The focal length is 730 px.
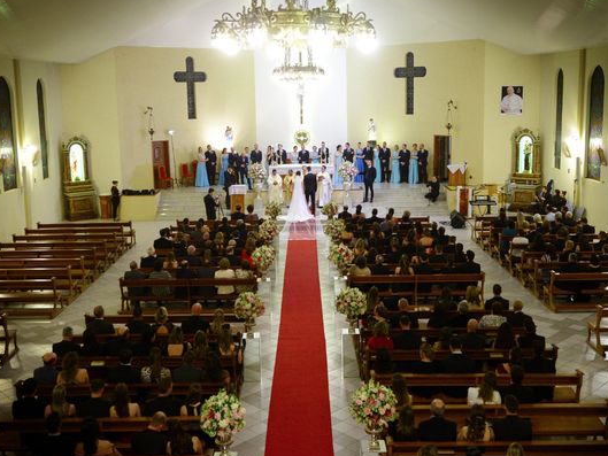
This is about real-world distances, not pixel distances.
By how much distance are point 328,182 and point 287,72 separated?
24.1ft

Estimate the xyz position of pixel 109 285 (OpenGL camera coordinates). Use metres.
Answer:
(-4.59, -1.36, -17.28)

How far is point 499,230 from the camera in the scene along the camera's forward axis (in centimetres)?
1898

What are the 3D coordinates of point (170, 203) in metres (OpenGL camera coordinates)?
(-4.89, 0.89, -26.75)

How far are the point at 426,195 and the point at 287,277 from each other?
35.0 ft

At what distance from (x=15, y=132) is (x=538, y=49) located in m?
16.9

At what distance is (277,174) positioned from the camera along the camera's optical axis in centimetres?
2662

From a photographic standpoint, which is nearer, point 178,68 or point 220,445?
point 220,445

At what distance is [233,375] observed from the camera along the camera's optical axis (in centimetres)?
1011

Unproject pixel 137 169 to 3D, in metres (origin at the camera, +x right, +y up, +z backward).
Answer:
(-6.34, 2.23, -27.72)

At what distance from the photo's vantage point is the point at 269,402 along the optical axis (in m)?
10.2

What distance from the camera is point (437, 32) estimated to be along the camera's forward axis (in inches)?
1100

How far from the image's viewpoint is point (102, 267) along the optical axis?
18.6 metres

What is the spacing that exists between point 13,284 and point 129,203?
36.9ft

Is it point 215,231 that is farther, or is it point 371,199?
point 371,199

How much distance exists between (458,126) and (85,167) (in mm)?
14205

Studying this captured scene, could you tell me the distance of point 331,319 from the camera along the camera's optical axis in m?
13.9

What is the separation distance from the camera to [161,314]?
1083 centimetres

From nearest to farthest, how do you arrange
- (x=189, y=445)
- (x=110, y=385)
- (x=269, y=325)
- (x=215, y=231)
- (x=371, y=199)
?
(x=189, y=445) → (x=110, y=385) → (x=269, y=325) → (x=215, y=231) → (x=371, y=199)

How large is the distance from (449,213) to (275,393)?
1618 cm

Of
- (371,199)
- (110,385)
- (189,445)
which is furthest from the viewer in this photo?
(371,199)

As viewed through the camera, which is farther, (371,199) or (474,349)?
(371,199)

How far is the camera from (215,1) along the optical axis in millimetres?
27914
